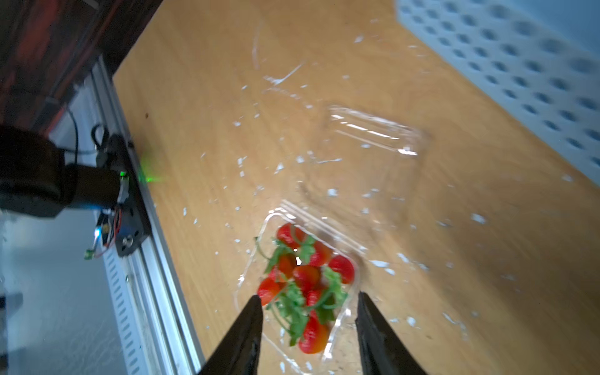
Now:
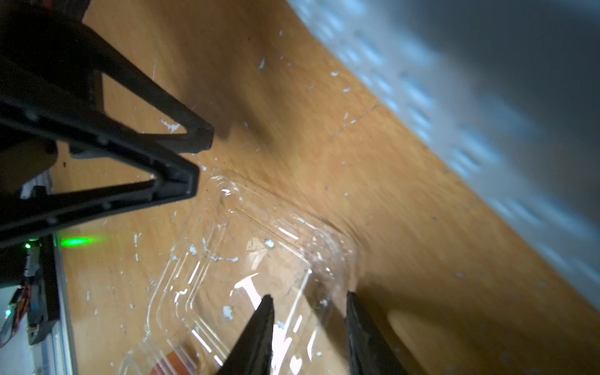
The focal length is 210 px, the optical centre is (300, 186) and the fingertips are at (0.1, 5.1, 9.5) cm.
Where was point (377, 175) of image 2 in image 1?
[440, 100]
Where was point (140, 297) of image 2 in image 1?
[247, 200]
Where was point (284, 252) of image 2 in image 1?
[377, 148]
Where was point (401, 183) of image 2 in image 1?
[454, 103]
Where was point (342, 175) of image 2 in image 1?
[417, 102]
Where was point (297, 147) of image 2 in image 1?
[386, 88]
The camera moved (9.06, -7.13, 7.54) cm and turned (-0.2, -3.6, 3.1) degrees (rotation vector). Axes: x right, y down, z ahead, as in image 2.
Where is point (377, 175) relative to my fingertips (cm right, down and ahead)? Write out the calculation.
Same point in image 1: (440, 100)
Lens distortion: small, but non-square pixels can throw off triangulation
Estimated depth ≈ 9.6 cm
Right of the camera = (x − centre x) × depth ÷ focal length = (377 − 300) × 9.6 ÷ 210 = 3.5 cm
Down from the camera = (y − centre y) × depth ÷ focal length = (175 − 186) × 9.6 ÷ 210 = -0.5 cm
From the fingertips = (right, down, depth) − fingertips = (3.5, -0.5, 9.6) − (0.1, 5.1, 9.5) = (3.4, -5.6, 0.1) cm
If I closed now, would that point be between the fingertips? no
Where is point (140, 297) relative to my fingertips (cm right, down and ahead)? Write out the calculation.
Same point in image 1: (247, 200)
Lens distortion: small
Corrected for the turn = (247, 200) rotated by (0.2, 3.6, -3.1) degrees = (262, 202)
Parallax in x = 262 − 140 = 122 px
Pixels from centre = 262 − 300 = -38 px
Depth = (focal length × move right − pixels from centre × move ahead) ÷ parallax = (210 × 9.06 − (-38) × 7.54) ÷ 122 = (1902.6 − (-286.52)) ÷ 122 = 2189.12 ÷ 122 = 17.9 cm
Right of the camera ≈ -13.7 cm
Down from the camera ≈ 8.9 cm
From the fingertips = (right, down, depth) − fingertips = (-13.7, 8.9, 17.9) − (0.1, 5.1, 9.5) = (-13.8, 3.8, 8.4) cm
If I closed now, would that point be between the fingertips? no
